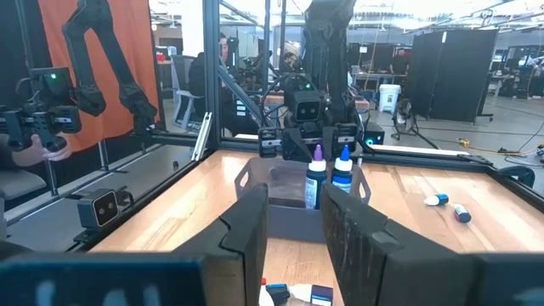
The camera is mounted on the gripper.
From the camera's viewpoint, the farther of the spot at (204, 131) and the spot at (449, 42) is the spot at (449, 42).
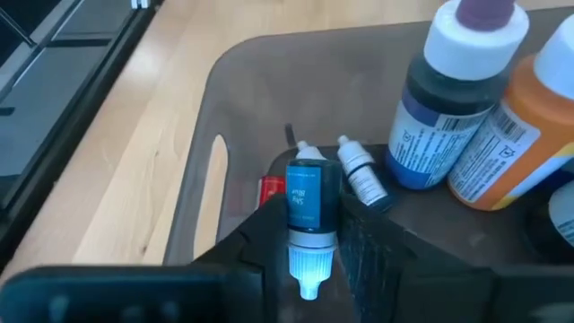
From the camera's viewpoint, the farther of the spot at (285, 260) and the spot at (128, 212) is the spot at (128, 212).
